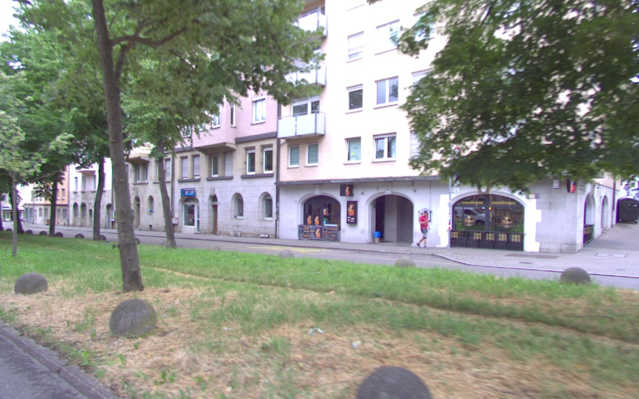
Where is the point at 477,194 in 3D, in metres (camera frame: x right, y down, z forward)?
(6.92, -0.24, 18.40)

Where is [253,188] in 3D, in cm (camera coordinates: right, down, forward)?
(-448, -72, 2865)

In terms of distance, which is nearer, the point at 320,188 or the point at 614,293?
the point at 614,293

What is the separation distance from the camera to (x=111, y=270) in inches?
365

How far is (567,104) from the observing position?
15.7 feet

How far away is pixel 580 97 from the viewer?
478 cm

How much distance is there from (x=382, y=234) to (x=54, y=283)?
1744 cm

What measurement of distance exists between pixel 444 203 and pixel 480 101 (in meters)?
14.2

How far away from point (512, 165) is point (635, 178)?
101 inches

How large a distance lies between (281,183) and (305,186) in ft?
5.29

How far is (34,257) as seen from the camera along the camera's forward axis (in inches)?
467

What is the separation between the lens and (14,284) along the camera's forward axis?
722 centimetres

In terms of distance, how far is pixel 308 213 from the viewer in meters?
25.6

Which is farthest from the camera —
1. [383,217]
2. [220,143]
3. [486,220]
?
[220,143]

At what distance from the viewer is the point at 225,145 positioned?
3003 centimetres

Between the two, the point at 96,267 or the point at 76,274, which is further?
the point at 96,267

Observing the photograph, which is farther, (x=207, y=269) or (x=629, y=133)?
(x=207, y=269)

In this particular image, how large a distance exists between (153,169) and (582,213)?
34.3m

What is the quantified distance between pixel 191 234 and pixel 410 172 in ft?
60.4

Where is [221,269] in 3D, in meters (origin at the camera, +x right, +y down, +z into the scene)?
(-2.15, 1.49, 9.23)

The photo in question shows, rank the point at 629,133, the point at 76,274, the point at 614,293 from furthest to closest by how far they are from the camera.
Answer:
the point at 76,274 → the point at 614,293 → the point at 629,133

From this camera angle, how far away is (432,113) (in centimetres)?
613

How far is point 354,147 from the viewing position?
76.1 feet
